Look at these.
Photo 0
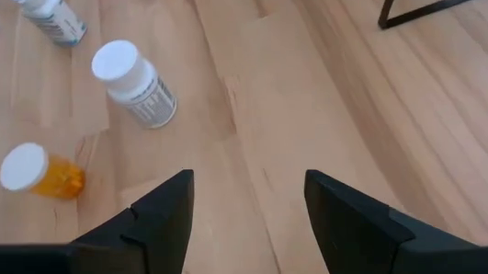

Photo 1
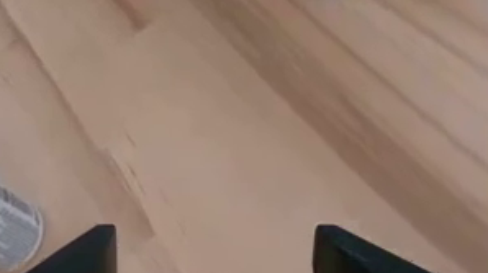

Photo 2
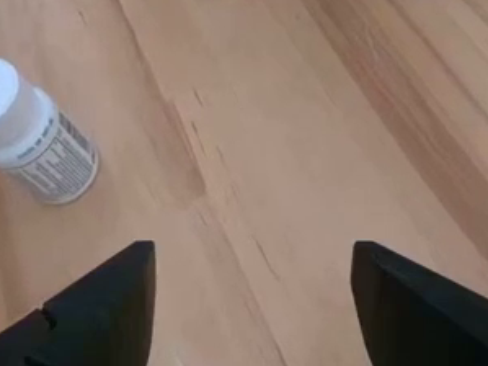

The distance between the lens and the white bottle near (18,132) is 0.27 m.
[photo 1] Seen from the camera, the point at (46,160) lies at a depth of 0.35 m.
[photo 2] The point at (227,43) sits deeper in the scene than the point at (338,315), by 0.08 m.
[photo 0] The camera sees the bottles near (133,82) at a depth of 0.26 m.
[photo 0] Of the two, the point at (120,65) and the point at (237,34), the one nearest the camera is the point at (120,65).
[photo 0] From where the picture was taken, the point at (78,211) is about 0.30 m away.
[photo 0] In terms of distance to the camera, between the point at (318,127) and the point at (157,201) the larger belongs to the point at (318,127).
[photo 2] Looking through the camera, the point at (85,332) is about 0.07 m away.
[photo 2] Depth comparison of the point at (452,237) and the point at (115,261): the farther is the point at (452,237).
